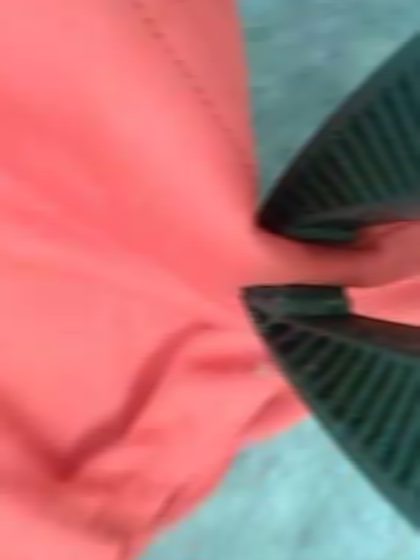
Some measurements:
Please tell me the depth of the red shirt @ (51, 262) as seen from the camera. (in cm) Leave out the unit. 18.6
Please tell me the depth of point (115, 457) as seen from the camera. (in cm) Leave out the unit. 19.2
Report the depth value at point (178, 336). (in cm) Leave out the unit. 19.5
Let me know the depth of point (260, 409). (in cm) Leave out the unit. 20.6
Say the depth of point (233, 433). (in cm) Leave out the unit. 20.1
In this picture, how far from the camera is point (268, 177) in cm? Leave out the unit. 22.2
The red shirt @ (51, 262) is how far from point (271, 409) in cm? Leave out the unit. 7.9
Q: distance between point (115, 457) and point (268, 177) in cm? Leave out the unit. 9.9
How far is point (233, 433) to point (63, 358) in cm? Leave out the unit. 5.4
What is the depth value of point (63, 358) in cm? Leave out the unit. 19.2
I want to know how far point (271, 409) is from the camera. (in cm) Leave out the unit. 20.9
